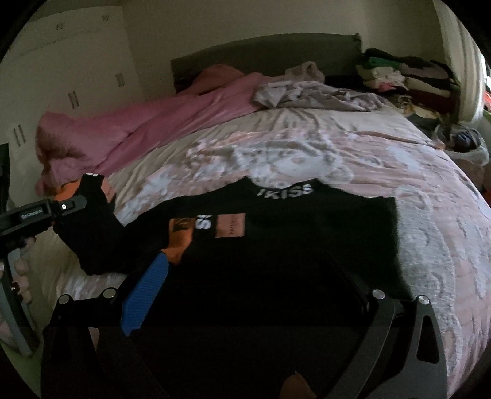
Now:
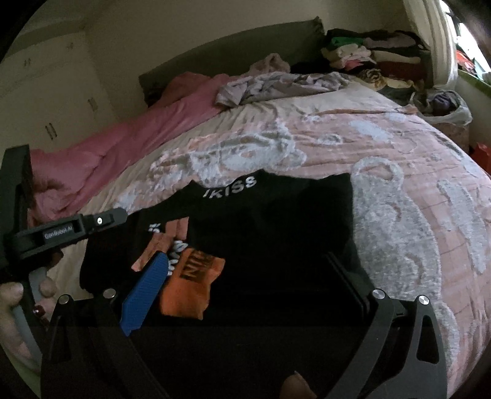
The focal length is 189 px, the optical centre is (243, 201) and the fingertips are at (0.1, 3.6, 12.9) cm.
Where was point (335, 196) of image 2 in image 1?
[385, 216]
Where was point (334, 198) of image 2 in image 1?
[385, 218]
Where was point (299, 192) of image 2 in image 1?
[353, 207]
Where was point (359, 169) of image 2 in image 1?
[398, 195]
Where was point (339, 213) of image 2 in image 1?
[389, 232]
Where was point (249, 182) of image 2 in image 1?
[306, 189]
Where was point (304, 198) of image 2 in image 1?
[358, 214]
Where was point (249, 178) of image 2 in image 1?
[306, 185]
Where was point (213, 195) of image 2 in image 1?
[269, 195]
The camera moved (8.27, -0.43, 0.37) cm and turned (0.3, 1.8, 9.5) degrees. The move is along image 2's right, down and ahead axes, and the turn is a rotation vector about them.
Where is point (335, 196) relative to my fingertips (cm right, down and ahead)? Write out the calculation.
Same point in image 1: (385, 216)
Lens distortion: too large to triangulate
Depth ≈ 21.6 cm
Right of the camera ≈ 11.5 cm
Down from the camera ≈ -0.7 cm
Offset = (right, down, depth) − fingertips = (11.5, -0.7, 21.6) − (0.1, 3.6, 12.9) = (11.4, -4.3, 8.7) cm
Between the fingers? no
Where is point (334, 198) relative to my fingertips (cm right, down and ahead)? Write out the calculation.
Same point in image 1: (385, 218)
Lens distortion: too large to triangulate
Depth ≈ 21.4 cm
Right of the camera ≈ 11.3 cm
Down from the camera ≈ -0.4 cm
Offset = (right, down, depth) − fingertips = (11.3, -0.4, 21.4) − (0.1, 3.6, 12.9) = (11.2, -4.0, 8.5) cm
Between the fingers? no
